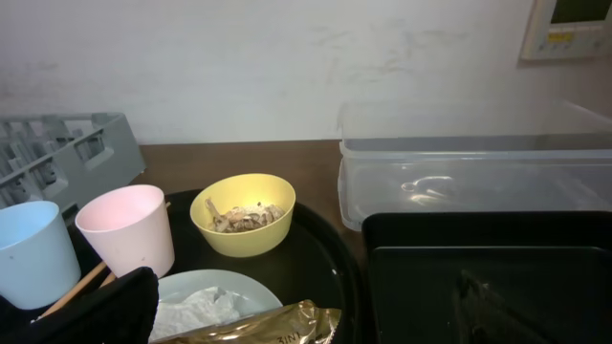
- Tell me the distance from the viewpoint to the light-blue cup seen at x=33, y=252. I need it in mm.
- 270 millimeters
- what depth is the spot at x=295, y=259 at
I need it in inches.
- 13.2 inches
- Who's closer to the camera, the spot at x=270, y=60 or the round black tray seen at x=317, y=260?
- The round black tray seen at x=317, y=260
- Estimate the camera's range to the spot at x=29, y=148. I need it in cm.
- 55.5 centimeters
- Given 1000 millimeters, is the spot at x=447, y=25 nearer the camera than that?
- Yes
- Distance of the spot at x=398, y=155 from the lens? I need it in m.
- 0.317 meters
